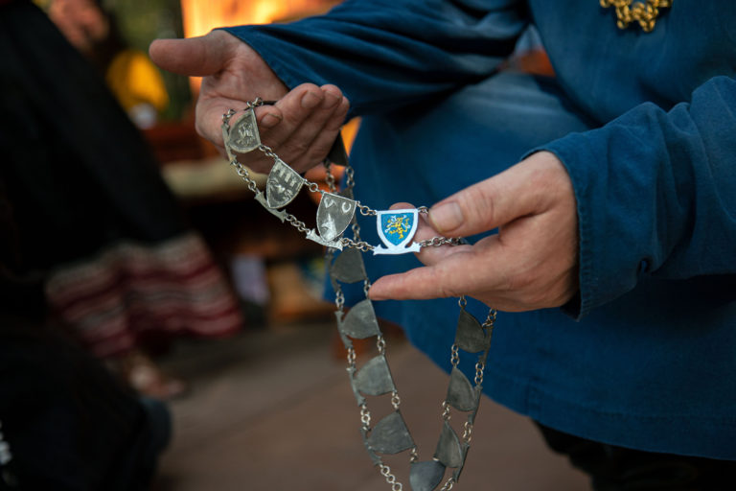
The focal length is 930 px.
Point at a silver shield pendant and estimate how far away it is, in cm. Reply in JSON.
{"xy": [333, 220], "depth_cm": 74.7}
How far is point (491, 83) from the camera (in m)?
0.914
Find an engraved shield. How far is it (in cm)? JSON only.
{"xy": [282, 185], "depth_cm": 76.3}
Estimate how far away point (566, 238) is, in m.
0.628
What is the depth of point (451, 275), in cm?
63.4
